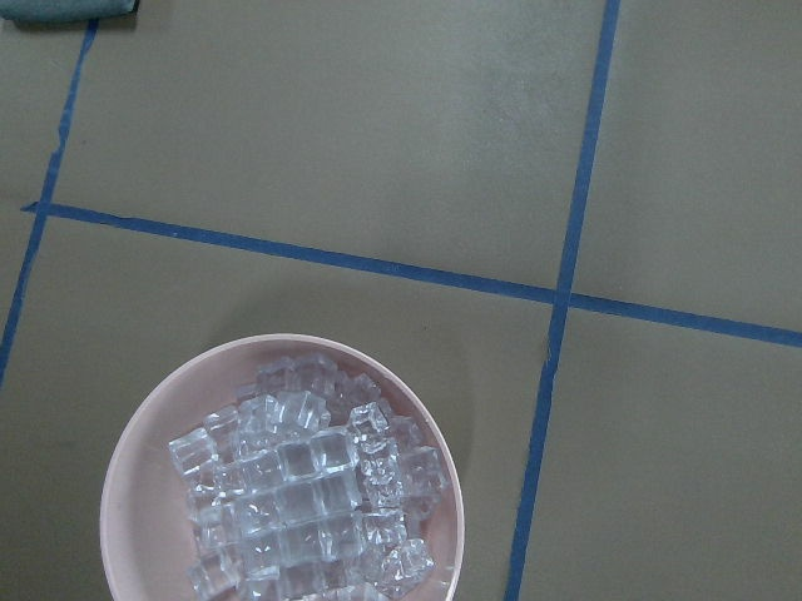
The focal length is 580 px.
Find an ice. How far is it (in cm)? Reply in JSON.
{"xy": [332, 447], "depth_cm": 34.6}
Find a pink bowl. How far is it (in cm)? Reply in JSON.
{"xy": [145, 532], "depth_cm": 34.9}
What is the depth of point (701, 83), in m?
0.41
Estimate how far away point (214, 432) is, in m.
0.37
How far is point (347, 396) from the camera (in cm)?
36.0
